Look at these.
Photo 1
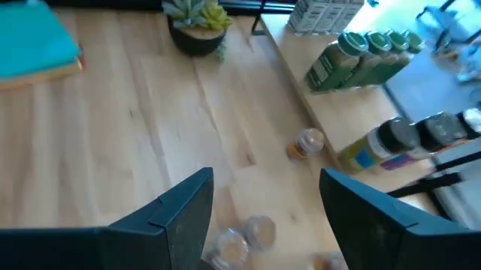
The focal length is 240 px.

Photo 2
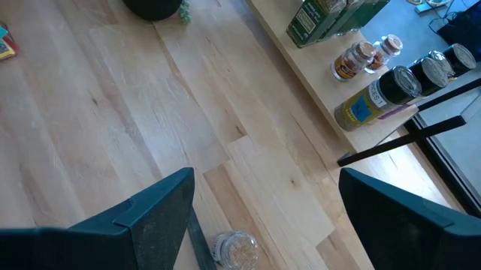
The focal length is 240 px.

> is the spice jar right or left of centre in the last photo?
right
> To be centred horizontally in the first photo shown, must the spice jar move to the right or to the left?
left
